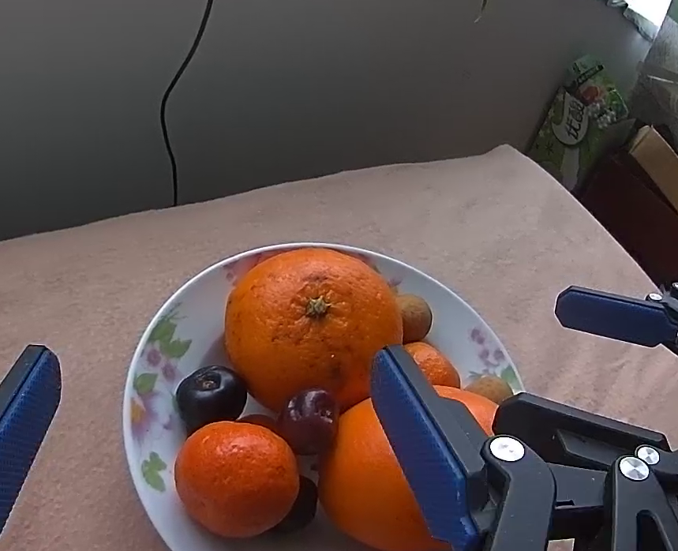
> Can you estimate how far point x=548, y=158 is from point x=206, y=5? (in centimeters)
I'd say 70.8 centimeters.
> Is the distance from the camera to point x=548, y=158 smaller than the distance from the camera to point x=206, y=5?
No
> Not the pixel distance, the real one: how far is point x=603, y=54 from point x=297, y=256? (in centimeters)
Best guess: 90.1 centimeters.
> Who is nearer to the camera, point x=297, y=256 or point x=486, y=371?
The nearer one is point x=297, y=256.
